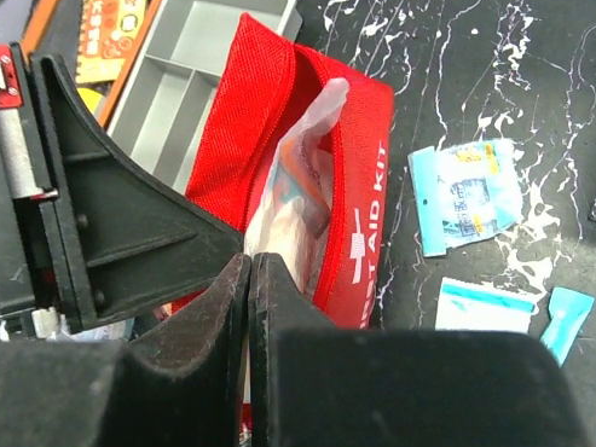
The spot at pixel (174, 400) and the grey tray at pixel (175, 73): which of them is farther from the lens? The grey tray at pixel (175, 73), by depth.
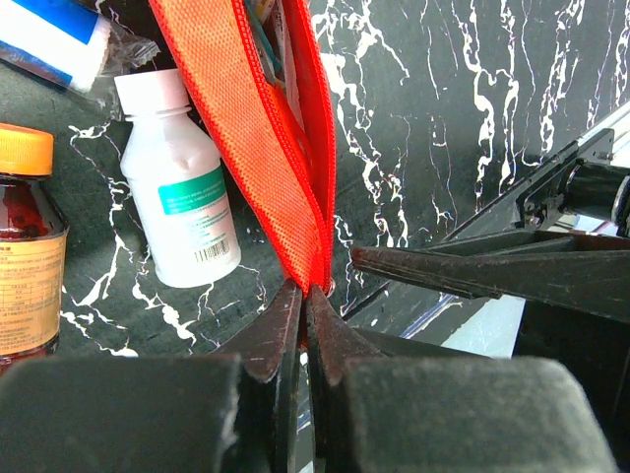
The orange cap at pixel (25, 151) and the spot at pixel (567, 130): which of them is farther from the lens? The spot at pixel (567, 130), by depth.
